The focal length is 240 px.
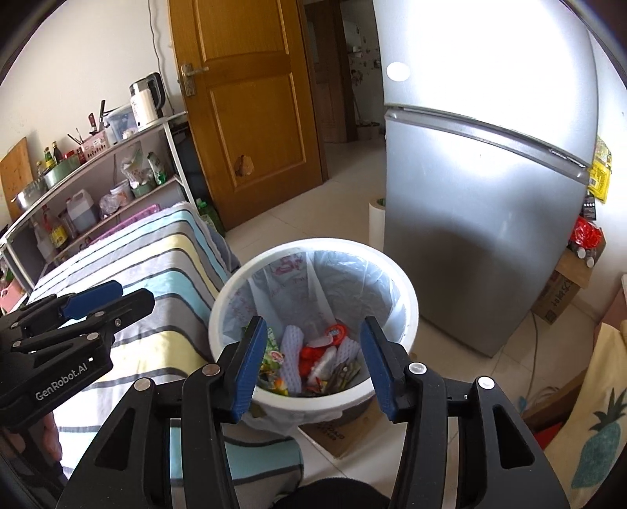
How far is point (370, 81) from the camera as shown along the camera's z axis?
99.92 inches

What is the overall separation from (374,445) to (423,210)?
23.96 inches

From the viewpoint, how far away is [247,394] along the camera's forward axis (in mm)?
77

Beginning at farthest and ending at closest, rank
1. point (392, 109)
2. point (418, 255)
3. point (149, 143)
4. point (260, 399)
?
point (149, 143) > point (418, 255) > point (392, 109) > point (260, 399)

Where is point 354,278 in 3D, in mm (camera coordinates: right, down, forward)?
(65, 22, 360)

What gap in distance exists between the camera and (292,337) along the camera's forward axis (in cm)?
36.7

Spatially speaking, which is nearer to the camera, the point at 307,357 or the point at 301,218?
the point at 307,357

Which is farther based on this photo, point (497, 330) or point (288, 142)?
point (288, 142)

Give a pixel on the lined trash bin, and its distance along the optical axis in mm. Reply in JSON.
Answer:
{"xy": [408, 313], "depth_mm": 242}

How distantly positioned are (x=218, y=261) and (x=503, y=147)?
65.0 cm

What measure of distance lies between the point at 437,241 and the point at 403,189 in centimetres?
15.4

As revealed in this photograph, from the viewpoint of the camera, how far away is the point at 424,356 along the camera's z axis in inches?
25.43

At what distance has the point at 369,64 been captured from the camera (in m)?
2.386

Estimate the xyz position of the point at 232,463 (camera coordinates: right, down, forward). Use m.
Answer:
(-0.076, 0.191, 0.161)

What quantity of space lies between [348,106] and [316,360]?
9.597ft

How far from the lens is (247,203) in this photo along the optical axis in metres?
1.353

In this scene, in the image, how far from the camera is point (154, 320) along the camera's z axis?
0.220 m

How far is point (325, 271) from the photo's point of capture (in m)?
0.377
